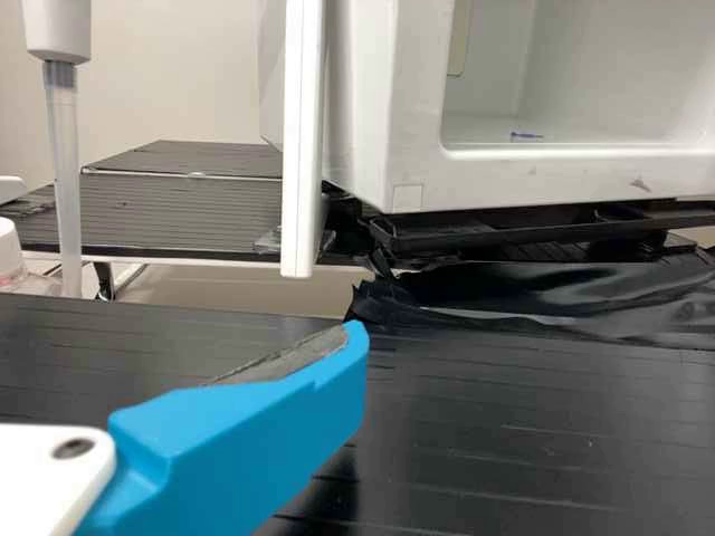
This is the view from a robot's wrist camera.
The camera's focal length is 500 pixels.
Does the gap between the lens and the spot at pixel [566, 106] exceed 300 mm?
yes
I'm checking: the spot at pixel [506, 32] further than 200 mm from the camera?
yes
Between the spot at pixel [506, 32] and the spot at pixel [566, 106], how far is it in mm?
about 109 mm
Estimate how far from the lens the spot at pixel [699, 329] is. (in mm)
about 317 mm
